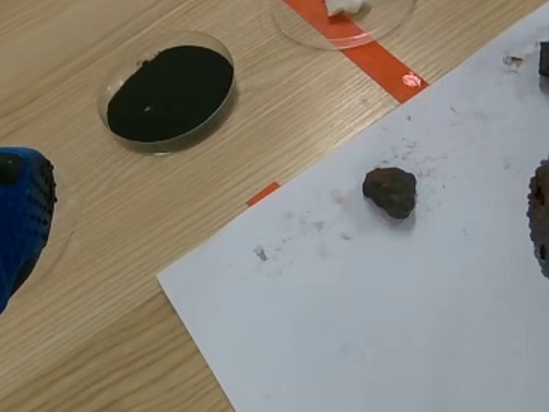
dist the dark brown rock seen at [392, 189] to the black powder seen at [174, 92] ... 6.0 inches
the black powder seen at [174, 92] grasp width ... 3.1 inches
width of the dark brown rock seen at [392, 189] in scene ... 0.9 inches
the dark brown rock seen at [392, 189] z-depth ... 11.0 inches
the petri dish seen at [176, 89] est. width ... 3.6 inches
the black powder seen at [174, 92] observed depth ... 14.4 inches
